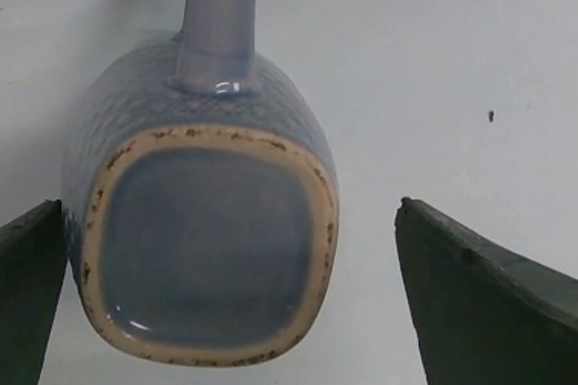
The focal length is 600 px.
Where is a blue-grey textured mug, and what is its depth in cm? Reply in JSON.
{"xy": [201, 213], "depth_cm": 9.7}
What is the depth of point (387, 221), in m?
0.197
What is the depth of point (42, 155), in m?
0.180
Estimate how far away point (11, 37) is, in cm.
17.3
